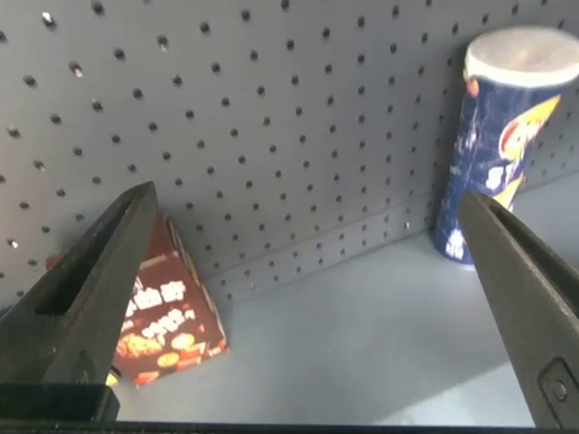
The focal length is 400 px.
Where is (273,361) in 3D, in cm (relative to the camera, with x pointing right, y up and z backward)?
(-1.4, -12.5, -34.1)

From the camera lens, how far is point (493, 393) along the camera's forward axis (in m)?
0.312

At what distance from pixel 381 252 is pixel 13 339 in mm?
373

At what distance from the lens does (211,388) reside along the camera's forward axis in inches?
12.89

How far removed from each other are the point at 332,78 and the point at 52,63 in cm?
16.7

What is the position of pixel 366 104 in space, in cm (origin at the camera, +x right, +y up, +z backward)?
(5.6, 8.2, -29.5)

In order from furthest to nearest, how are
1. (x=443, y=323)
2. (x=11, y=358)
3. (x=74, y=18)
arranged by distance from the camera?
(x=443, y=323) → (x=74, y=18) → (x=11, y=358)

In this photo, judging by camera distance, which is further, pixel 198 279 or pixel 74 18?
pixel 198 279

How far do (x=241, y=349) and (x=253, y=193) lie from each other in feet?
0.471

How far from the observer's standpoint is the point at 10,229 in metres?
0.254

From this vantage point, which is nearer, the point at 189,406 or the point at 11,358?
the point at 11,358

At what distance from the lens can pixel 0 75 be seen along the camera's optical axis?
0.660 feet

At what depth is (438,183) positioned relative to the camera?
38.4 centimetres

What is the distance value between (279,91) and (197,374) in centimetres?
24.2

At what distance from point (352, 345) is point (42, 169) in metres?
0.273

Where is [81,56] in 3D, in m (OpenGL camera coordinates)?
(-0.111, 0.086, -0.210)

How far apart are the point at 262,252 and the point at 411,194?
0.495 feet

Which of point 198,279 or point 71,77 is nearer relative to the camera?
point 71,77

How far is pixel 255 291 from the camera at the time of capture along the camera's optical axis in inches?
14.90

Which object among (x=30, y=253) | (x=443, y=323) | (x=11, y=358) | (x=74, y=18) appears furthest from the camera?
(x=443, y=323)

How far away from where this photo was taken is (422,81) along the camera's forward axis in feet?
0.994

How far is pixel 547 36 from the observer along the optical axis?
0.282 metres

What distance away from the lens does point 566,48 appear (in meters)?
0.269
